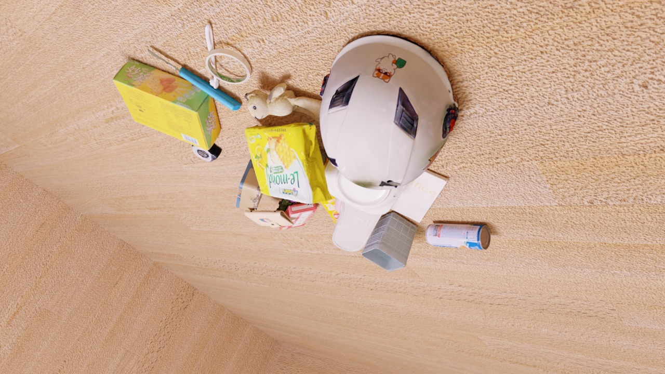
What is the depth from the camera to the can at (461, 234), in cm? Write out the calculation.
Opposite edges: (425, 235), (490, 237)
Physical span across the line of sight ~ 14.4 cm
Span in pixels = sqrt((490 - 425)**2 + (237 - 235)**2) = 65 px
Focal length ~ 480 px
Depth = focal length * physical span / span in pixels = 480 * 14.4 / 65 = 106.3 cm
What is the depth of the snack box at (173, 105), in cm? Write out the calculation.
Opposite edges: (113, 81), (220, 125)
Physical span across the line of sight ~ 26.5 cm
Span in pixels = sqrt((220 - 113)**2 + (125 - 81)**2) = 116 px
Depth = focal length * physical span / span in pixels = 480 * 26.5 / 116 = 109.7 cm
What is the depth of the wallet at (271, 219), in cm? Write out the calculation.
Opposite edges: (247, 217), (289, 218)
Physical span across the line of sight ~ 11.2 cm
Span in pixels = sqrt((289 - 247)**2 + (218 - 217)**2) = 42 px
Depth = focal length * physical span / span in pixels = 480 * 11.2 / 42 = 128.0 cm
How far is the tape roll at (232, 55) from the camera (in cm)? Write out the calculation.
Opposite edges: (205, 66), (251, 66)
Physical span across the line of sight ~ 8.6 cm
Span in pixels = 251 - 205 = 46 px
Depth = focal length * physical span / span in pixels = 480 * 8.6 / 46 = 89.7 cm
